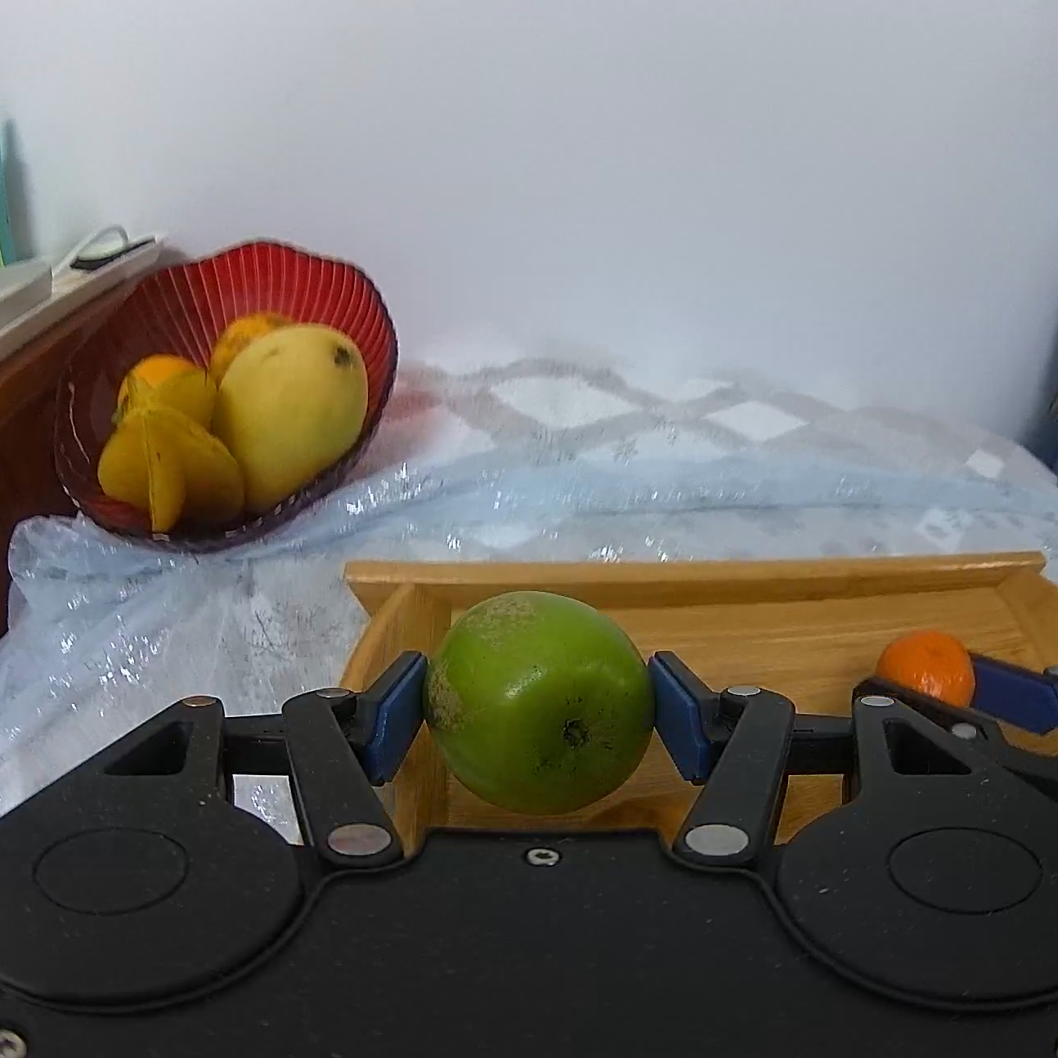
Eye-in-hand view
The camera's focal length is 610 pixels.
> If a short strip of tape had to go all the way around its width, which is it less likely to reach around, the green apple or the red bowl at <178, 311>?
The red bowl
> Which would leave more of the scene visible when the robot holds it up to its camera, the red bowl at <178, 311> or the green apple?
The green apple
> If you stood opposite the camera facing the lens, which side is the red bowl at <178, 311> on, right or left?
Right
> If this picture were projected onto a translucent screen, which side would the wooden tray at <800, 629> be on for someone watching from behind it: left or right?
Left
